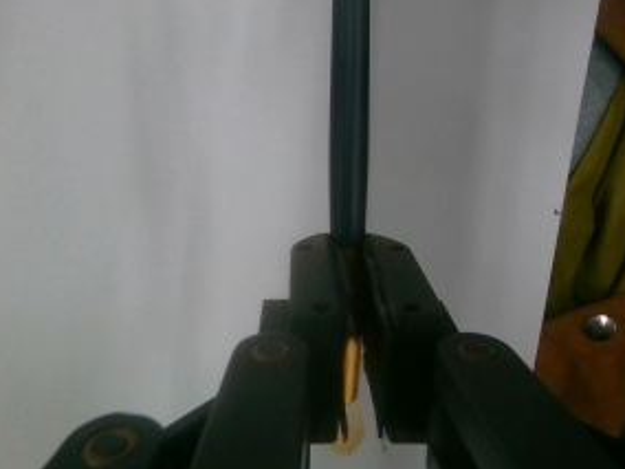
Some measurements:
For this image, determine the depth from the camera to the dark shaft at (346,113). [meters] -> Roughly 0.114m.
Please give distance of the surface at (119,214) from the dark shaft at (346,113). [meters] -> Roughly 0.094m.
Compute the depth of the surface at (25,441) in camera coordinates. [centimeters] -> Roughly 16.1cm.
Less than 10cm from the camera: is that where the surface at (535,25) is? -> No.
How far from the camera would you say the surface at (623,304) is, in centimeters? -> Roughly 23.9cm.
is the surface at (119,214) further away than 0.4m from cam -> No.
